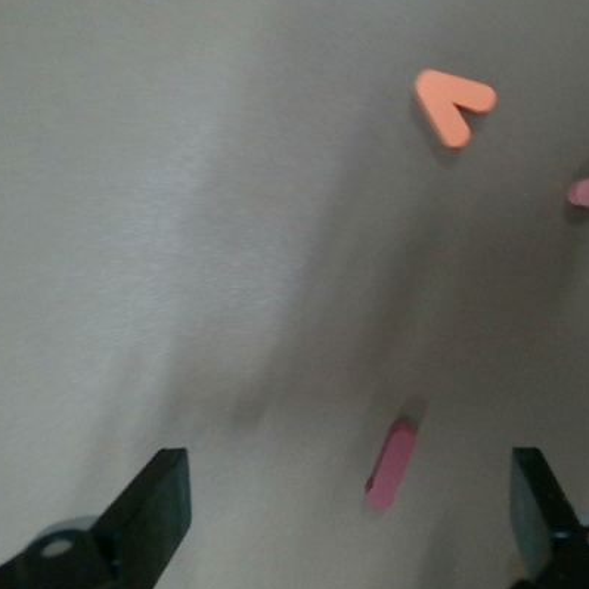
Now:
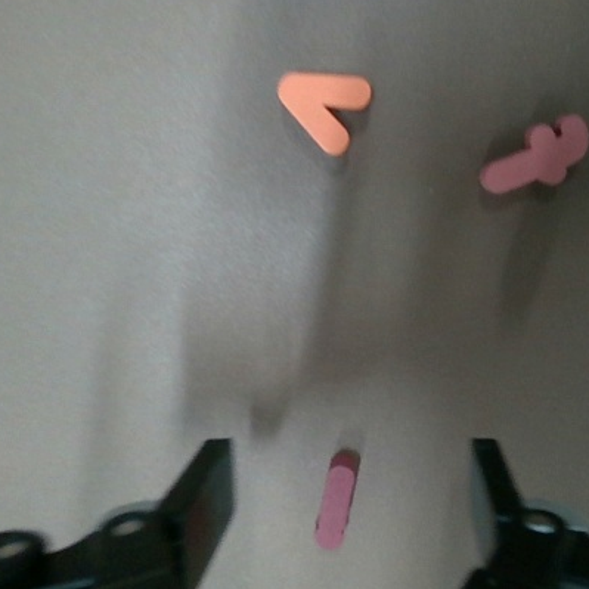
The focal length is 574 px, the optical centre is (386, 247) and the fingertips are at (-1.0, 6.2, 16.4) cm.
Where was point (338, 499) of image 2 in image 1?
[396, 460]
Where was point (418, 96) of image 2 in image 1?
[530, 111]
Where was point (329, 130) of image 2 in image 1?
[454, 125]
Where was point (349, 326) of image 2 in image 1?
[431, 304]
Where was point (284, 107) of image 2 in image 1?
[418, 97]
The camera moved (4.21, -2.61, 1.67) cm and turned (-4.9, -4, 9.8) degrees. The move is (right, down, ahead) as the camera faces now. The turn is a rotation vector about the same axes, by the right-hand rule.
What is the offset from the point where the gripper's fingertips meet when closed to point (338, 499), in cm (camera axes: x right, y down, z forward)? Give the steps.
Match in image 1: (396, 460)
Lens distortion: small
Corrected for the turn = (396, 460) rotated by (4.9, 4, -9.8) degrees = (466, 399)
Shift in x = 466 − 338 = 128 px
Pixels from centre = 466 − 386 = 80 px
Depth = (focal length × move right − pixels from centre × move ahead) ÷ shift = (574 × 4.21 − 80 × 1.67) ÷ 128 = (2416.54 − 133.6) ÷ 128 = 2282.94 ÷ 128 = 17.8 cm
Right of the camera = (x − centre x) × depth ÷ focal length = (338 − 386) × 17.8 ÷ 574 = -1.5 cm
Down from the camera = (y − centre y) × depth ÷ focal length = (499 − 247) × 17.8 ÷ 574 = 7.8 cm
From the fingertips = (right, down, depth) − fingertips = (-1.5, 7.8, 17.8) − (-1.0, 6.2, 16.4) = (-0.5, 1.6, 1.4) cm
If I closed now, would that point be between the fingertips? no
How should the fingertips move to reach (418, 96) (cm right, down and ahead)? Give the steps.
Match in image 1: (530, 111)
Lens distortion: small
Corrected for the turn = (530, 111) rotated by (4.9, 4, -9.8) degrees = (547, 28)
Shift in x = 547 − 418 = 129 px
Pixels from centre = 547 − 386 = 161 px
Depth = (focal length × move right − pixels from centre × move ahead) ÷ shift = (574 × 4.21 − 161 × 1.67) ÷ 129 = (2416.54 − 268.87) ÷ 129 = 2147.67 ÷ 129 = 16.6 cm
Right of the camera = (x − centre x) × depth ÷ focal length = (418 − 386) × 16.6 ÷ 574 = 0.9 cm
Down from the camera = (y − centre y) × depth ÷ focal length = (96 − 247) × 16.6 ÷ 574 = -4.4 cm
From the fingertips = (right, down, depth) − fingertips = (0.9, -4.4, 16.6) − (-1.0, 6.2, 16.4) = (1.9, -10.6, 0.2) cm
If I closed now, would that point be between the fingertips? no
